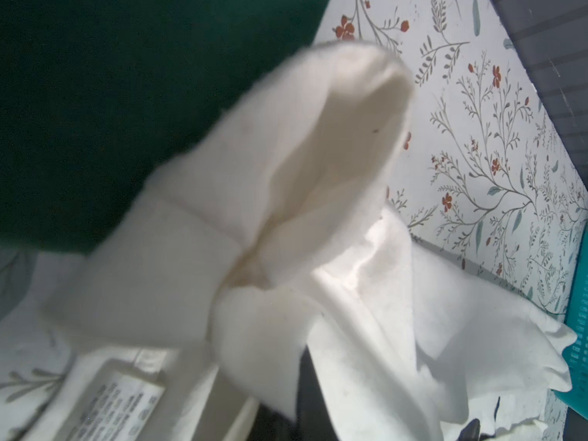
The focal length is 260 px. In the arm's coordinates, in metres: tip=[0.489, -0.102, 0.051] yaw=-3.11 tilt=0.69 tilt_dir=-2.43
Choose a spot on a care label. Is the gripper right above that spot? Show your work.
Care label: at (109, 416)
Going straight down, the gripper lands at: (250, 324)
Error right in the picture ≈ -0.055 m
Error up in the picture ≈ -0.018 m
Picture right, in the arm's axes = (cos(yaw), sin(yaw)) = (cos(-3.11), sin(-3.11)) = (-1.000, -0.032)
Picture up, in the arm's axes = (-sin(yaw), cos(yaw)) = (0.032, -1.000)
Move = error right × picture right + error up × picture up = -0.055 × (-1.000, -0.032) + (-0.018) × (0.032, -1.000) = (0.054, 0.020) m
New position = tip + move = (0.489, -0.102) + (0.054, 0.020) = (0.543, -0.082) m
Distance to move = √(0.054² + 0.020²) = 0.058 m
Lined up (within 0.02 m)? 0.058 ≥ 0.02, so no
